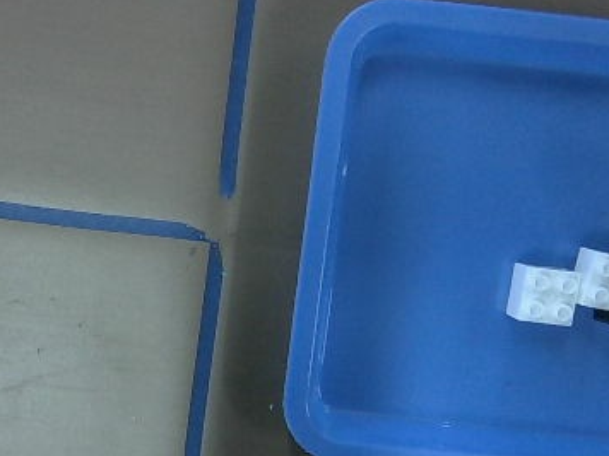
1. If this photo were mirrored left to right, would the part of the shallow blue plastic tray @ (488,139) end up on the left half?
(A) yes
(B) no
(A) yes
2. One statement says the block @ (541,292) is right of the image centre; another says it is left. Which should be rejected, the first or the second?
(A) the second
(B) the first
(A) the second
